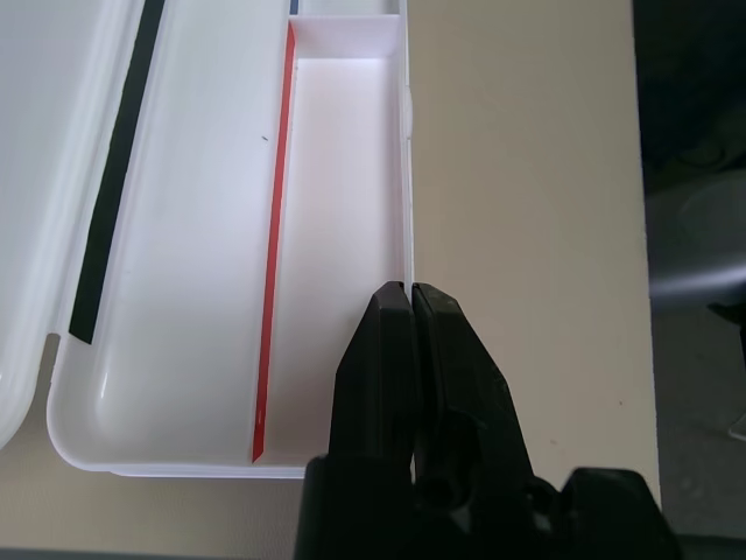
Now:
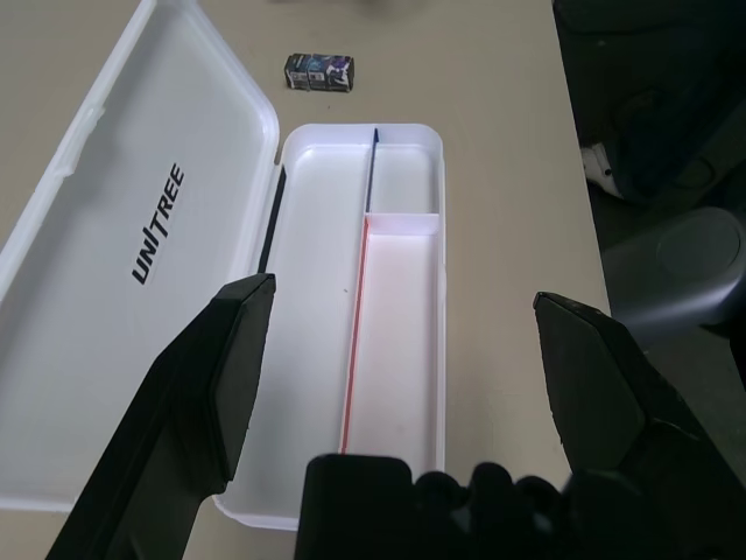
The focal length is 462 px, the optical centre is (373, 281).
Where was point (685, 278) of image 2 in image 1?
[708, 248]
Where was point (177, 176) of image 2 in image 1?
out of view
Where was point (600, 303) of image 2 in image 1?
[643, 252]
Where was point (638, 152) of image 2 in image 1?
[651, 119]
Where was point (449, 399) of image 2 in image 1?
hidden
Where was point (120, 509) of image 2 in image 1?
on the gripper
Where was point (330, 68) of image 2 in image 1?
out of view
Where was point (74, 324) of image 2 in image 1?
out of view
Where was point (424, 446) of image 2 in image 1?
hidden
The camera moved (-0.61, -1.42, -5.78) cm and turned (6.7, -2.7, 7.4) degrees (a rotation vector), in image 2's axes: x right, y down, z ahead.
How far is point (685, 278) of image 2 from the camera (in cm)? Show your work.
Same point in image 1: (708, 248)
Lens distortion: small
With the camera's turn undone = (708, 248) rotated by (-6.7, 2.7, -7.4) degrees = (736, 256)
Disparity in x = 736 - 685 = 51 px
Pixels from centre = 736 - 373 = 363 px
Depth = (focal length * move right - pixels from centre * move ahead) / disparity = (462 * (-0.61) - 363 * (-5.78)) / 51 = (-281.82 - (-2098.14)) / 51 = 1816.32 / 51 = 35.6 cm
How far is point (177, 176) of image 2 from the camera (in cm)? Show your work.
Same point in image 1: out of view, so can't triangulate
Estimated depth ~ 19.0 cm
